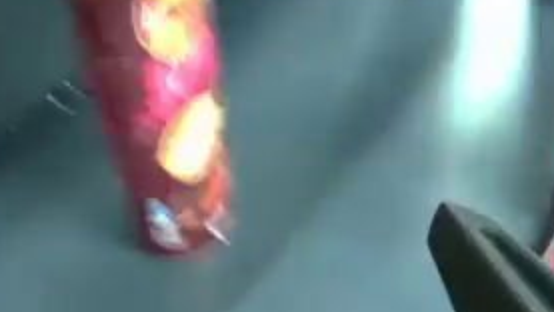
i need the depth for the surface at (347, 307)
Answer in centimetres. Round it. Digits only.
38
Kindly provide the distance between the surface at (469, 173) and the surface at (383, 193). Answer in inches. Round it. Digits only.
2
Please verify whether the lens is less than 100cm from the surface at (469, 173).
Yes
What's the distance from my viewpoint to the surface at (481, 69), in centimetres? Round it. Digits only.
56
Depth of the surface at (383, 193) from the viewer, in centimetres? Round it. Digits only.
46
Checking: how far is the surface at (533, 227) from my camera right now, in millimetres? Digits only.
423
